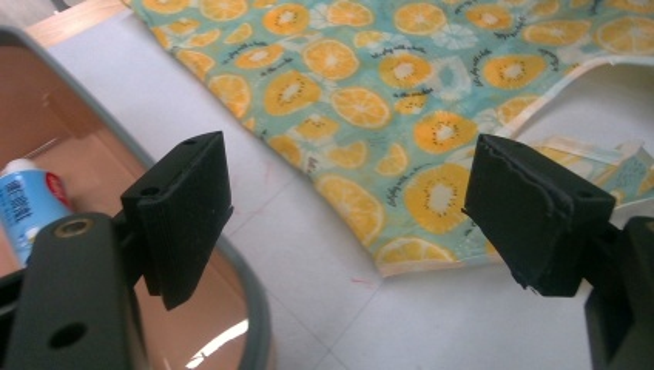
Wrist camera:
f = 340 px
camera-to-spot at 522,154 distance: 9.1 cm
range the spot at 600,51 to the spot at 161,62: 37.2 cm
the spot at 175,161 → the spot at 346,94 length: 19.9 cm
the spot at 600,51 z distance from camera: 25.8 cm
camera range to the spot at 161,62: 31.2 cm
